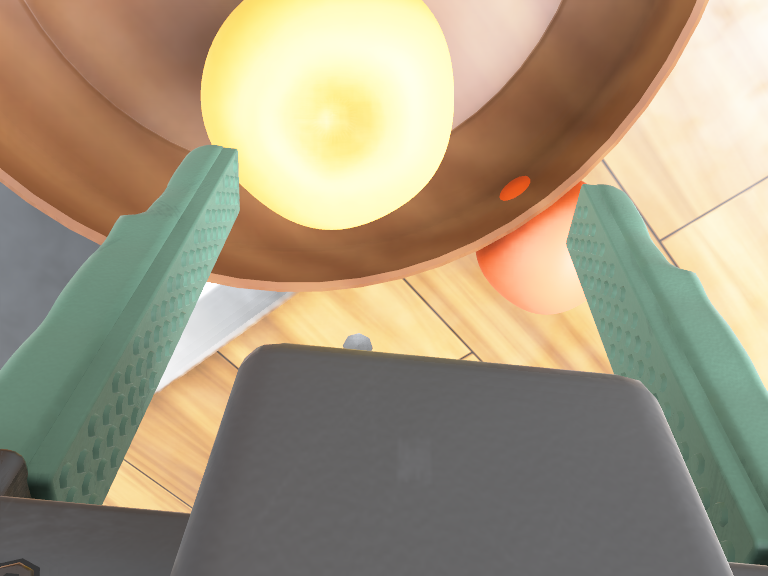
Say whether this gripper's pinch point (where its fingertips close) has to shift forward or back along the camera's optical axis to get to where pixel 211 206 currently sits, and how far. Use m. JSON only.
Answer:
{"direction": "back", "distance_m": 0.026}

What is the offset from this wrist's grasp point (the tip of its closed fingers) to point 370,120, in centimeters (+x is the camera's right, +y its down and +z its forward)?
(-1.0, -3.5, 6.7)

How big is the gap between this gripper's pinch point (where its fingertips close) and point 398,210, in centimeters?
19.0

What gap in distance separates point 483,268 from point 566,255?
4.7cm

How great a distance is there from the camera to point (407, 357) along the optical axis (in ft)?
0.167

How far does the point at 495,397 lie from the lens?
48 millimetres

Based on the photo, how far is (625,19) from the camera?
31.9cm

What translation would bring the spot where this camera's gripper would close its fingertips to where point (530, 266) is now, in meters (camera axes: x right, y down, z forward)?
(0.063, 0.012, 0.156)

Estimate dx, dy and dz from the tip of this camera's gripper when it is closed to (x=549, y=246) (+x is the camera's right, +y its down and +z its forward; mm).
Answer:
(71, 3, 150)

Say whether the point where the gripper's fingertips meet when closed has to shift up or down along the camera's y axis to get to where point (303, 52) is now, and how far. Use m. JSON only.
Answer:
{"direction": "up", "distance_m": 0.051}

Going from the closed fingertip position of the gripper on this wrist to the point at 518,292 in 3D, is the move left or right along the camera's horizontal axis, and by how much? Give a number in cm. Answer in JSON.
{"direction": "right", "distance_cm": 6.0}

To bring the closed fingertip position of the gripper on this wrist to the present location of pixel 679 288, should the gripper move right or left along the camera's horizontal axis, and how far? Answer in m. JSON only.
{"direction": "right", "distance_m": 0.048}

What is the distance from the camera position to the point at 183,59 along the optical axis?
33.1 centimetres

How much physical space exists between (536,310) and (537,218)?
0.162 ft

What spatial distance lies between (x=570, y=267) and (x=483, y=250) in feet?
0.147

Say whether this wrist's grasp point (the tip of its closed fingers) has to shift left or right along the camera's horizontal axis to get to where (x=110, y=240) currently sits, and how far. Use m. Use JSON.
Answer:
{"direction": "left", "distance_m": 0.054}

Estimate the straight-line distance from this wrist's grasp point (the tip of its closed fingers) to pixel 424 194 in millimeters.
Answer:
191

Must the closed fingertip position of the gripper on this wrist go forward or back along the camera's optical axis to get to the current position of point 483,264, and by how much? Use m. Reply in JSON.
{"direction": "forward", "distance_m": 0.179}

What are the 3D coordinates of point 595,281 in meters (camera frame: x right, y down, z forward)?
(0.044, -0.001, 0.144)

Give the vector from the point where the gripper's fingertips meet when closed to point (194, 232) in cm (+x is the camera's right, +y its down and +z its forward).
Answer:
(-4.1, 1.2, -3.7)
